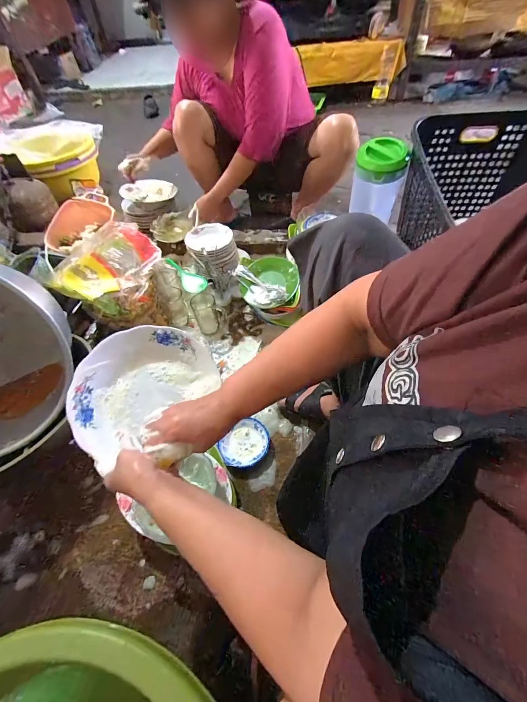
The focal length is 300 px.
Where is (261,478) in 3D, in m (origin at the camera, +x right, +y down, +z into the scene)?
(-0.004, 0.293, 0.691)

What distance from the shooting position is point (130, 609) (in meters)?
0.538

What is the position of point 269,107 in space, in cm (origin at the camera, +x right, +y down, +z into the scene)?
(2.1, -81.9, 101.0)

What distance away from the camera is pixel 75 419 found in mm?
414

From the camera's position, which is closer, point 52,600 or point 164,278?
point 52,600

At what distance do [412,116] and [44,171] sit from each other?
2269 mm

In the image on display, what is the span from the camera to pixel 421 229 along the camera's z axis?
32.62 inches

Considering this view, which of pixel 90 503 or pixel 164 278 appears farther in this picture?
pixel 164 278

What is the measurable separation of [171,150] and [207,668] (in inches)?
59.58

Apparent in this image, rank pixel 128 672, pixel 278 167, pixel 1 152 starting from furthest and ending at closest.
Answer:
pixel 1 152
pixel 278 167
pixel 128 672

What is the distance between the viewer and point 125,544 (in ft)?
2.067

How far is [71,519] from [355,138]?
1.325 m

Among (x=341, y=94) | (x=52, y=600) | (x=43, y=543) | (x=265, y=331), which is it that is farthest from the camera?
(x=341, y=94)

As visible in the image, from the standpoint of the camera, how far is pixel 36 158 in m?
1.315

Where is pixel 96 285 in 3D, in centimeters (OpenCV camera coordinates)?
(-47.0, -18.4, 84.8)

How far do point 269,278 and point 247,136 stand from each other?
57.7 centimetres

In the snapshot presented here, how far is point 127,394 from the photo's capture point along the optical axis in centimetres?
45.7

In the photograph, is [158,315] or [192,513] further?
[158,315]

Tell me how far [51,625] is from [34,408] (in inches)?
20.54

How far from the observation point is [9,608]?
539mm

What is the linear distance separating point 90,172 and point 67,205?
70.5cm

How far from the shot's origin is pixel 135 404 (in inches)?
17.95

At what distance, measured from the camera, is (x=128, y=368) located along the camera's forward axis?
46.6 cm
